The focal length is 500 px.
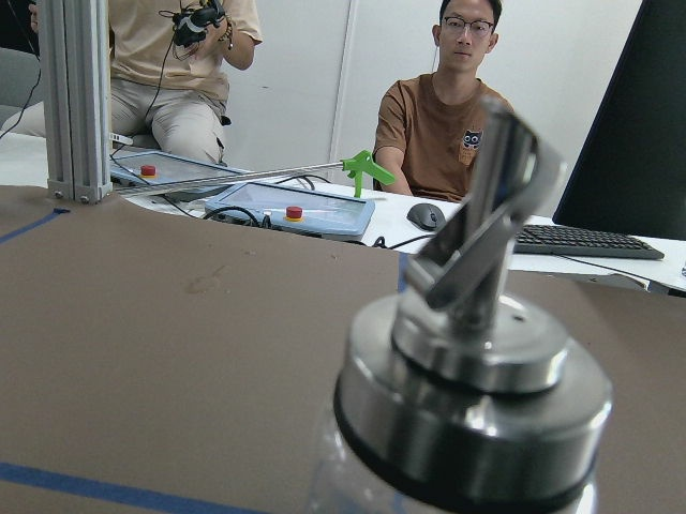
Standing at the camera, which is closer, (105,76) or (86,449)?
(86,449)

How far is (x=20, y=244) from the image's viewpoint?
48.4 cm

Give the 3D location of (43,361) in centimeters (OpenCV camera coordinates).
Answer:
(-20.1, 7.1, 33.0)

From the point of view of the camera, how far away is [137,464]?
263mm

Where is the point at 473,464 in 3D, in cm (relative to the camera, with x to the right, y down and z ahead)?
(2.1, 3.3, 7.9)

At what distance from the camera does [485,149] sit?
8.4 cm

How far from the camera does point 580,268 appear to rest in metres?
0.954

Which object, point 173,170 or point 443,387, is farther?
point 173,170

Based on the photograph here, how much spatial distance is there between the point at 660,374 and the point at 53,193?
0.671 m

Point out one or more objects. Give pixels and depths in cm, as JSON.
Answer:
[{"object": "cap", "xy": [472, 365], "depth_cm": 8.4}]

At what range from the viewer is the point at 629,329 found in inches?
19.68

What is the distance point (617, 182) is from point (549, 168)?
679 millimetres

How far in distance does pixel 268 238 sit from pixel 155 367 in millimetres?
272

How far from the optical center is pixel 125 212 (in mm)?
600

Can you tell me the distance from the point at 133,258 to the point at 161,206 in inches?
19.12

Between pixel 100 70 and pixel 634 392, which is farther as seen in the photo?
pixel 100 70

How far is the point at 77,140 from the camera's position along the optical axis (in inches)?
22.39

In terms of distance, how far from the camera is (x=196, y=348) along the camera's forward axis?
14.49 inches
